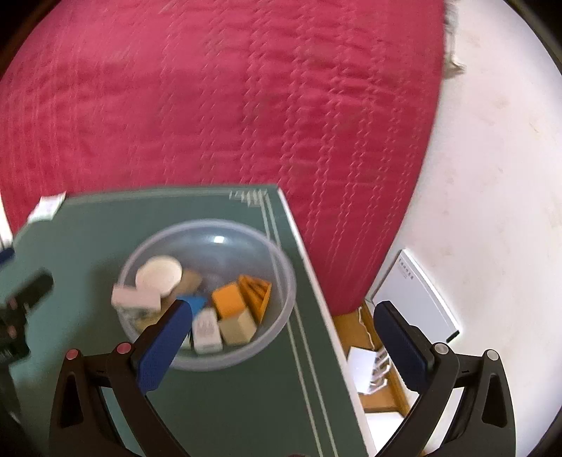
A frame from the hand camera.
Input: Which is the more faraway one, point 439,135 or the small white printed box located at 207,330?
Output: point 439,135
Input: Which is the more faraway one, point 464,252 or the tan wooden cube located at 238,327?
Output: point 464,252
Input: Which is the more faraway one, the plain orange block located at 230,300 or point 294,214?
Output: point 294,214
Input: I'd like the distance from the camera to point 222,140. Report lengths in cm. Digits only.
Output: 46.2
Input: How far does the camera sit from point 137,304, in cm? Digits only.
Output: 18.5
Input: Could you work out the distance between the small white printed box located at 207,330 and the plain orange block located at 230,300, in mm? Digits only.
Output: 42
